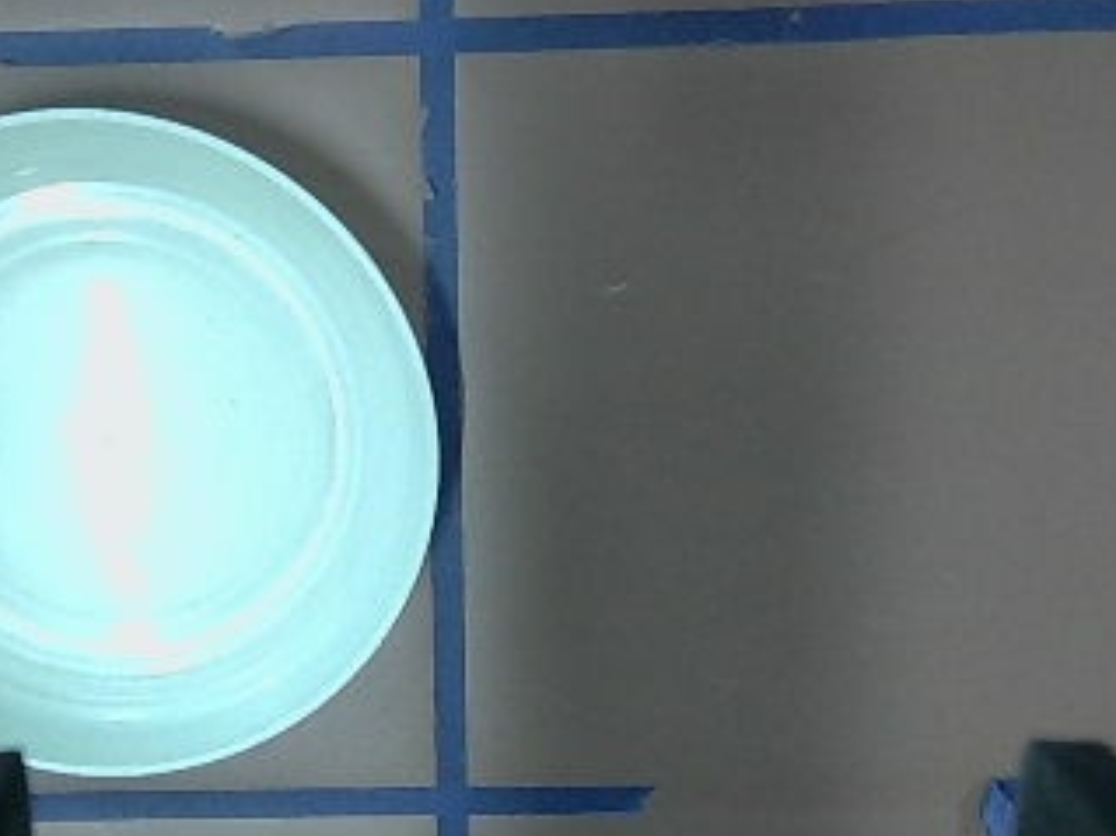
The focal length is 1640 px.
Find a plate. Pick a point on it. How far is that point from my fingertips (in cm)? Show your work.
Where the fingertips would meet: pixel (520, 790), depth: about 15.9 cm
Plate: pixel (99, 418), depth: about 48.7 cm
Ahead = object depth - fingertip depth = 48.7 - 15.9 = 32.8 cm
Right of the fingertips: about -10.2 cm
Down from the fingertips: about -3.1 cm
Straight-line distance = sqrt(ahead^2 + right^2 + down^2) = sqrt(32.8^2 + (-10.2)^2 + (-3.1)^2) = 34.5 cm
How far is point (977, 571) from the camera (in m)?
0.494
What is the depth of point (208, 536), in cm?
49.5
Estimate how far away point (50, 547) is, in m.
0.497
